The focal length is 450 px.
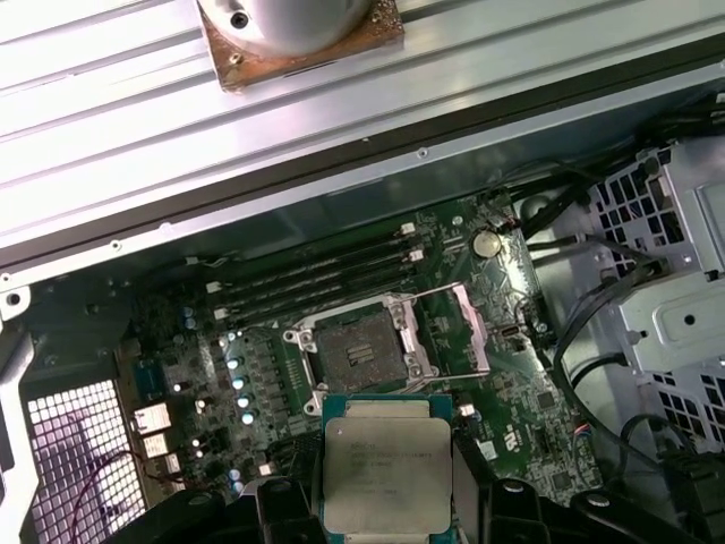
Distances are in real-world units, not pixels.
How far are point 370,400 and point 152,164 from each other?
0.293 metres

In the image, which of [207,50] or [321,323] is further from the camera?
[207,50]

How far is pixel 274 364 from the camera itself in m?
0.334

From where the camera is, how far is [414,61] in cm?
35.7

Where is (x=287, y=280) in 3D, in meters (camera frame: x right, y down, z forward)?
(-0.055, 0.003, 0.337)

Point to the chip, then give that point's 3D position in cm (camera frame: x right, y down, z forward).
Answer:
[385, 458], at (0.9, 6.1, 15.0)

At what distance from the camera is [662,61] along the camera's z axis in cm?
19.0

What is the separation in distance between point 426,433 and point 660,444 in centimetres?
29.2

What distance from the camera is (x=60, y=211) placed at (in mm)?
355

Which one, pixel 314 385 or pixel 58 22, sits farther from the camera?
pixel 58 22

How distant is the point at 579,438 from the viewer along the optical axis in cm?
32.7

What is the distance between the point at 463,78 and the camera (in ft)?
1.156

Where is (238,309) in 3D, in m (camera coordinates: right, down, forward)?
(-0.090, 0.025, 0.334)

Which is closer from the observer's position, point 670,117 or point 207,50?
point 670,117

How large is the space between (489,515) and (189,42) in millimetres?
401

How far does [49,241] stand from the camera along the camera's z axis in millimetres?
193

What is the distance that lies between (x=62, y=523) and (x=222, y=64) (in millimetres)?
327

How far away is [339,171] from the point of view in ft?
0.634
